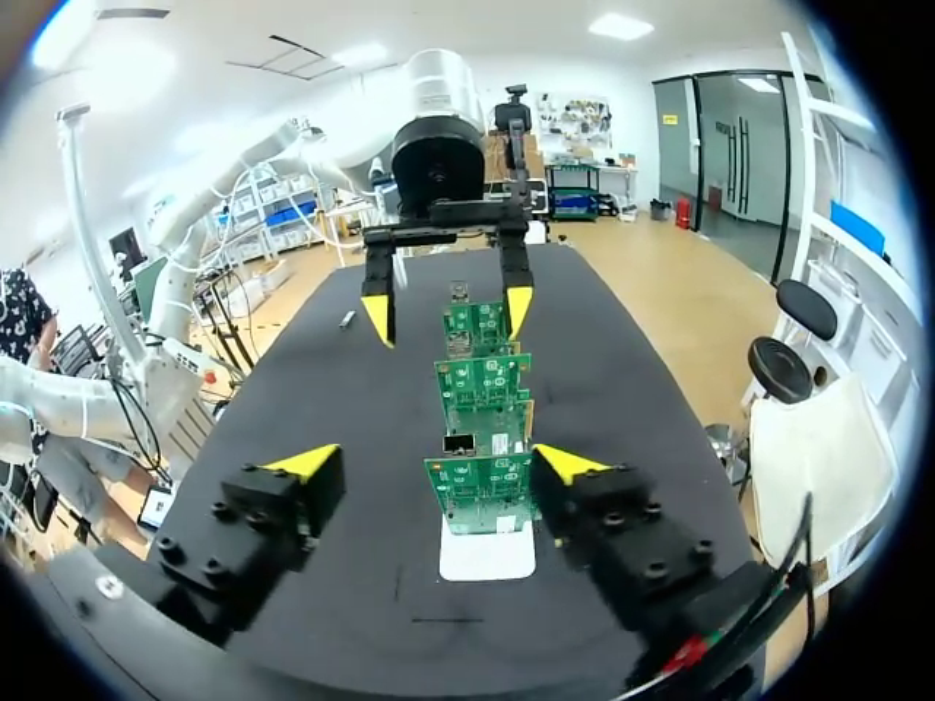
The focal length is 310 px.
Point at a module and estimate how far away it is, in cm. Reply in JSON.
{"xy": [482, 473], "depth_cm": 15.3}
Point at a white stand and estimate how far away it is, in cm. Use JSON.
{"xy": [498, 555], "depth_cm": 21.0}
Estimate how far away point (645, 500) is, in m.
0.06
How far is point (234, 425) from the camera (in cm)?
37.5
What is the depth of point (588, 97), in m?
2.91
